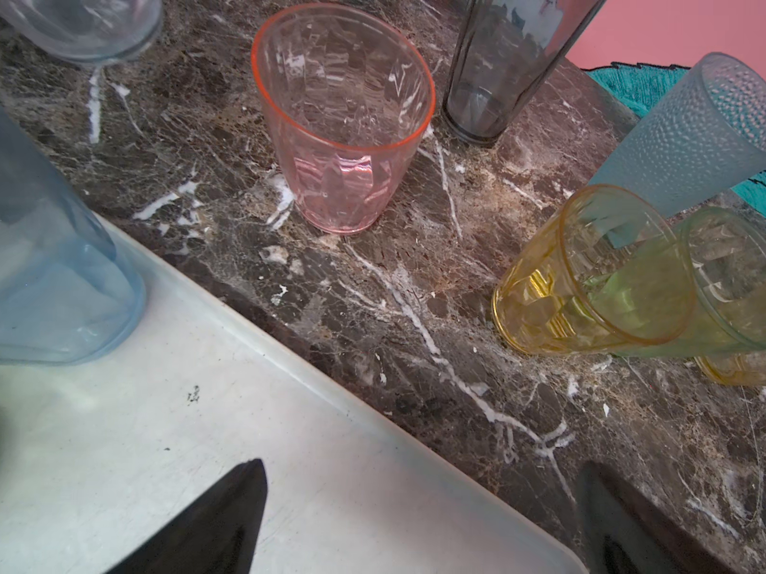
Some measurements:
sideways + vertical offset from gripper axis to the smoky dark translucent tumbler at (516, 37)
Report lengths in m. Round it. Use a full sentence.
In the gripper's own frame, pointing the fingers straight at the smoky dark translucent tumbler at (516, 37) calls for a shift of 0.07 metres to the right and 0.13 metres up.
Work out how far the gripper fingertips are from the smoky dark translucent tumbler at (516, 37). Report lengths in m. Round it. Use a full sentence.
The smoky dark translucent tumbler at (516, 37) is located 0.25 metres from the end effector's fingertips.
